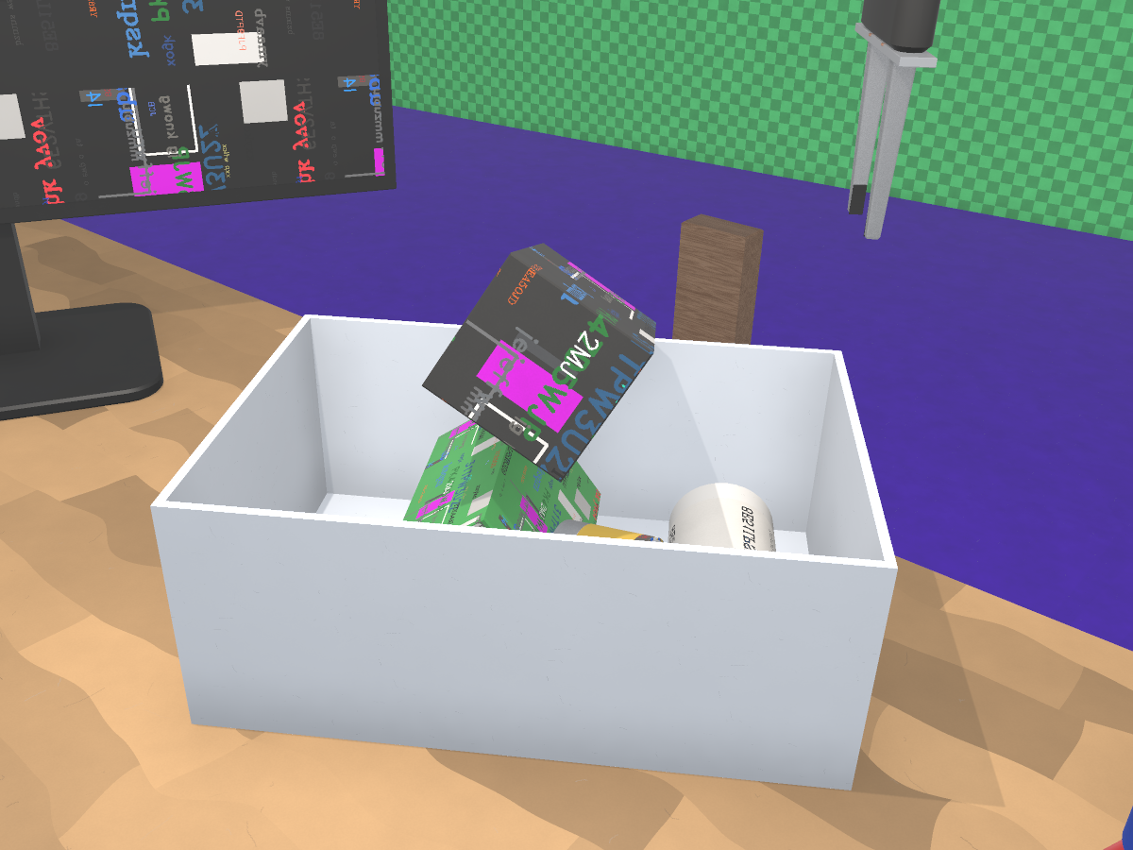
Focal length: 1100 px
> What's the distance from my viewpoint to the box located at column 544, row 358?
It's 0.467m away.
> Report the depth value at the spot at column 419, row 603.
Roughly 0.458m.
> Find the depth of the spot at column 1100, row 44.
About 3.326m from the camera.
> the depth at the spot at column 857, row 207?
I'd say 0.810m.
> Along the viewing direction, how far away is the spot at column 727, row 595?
About 0.438m.
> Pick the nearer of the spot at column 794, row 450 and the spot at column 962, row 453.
It looks like the spot at column 794, row 450 is nearer.
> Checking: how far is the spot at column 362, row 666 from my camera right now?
About 0.478m.
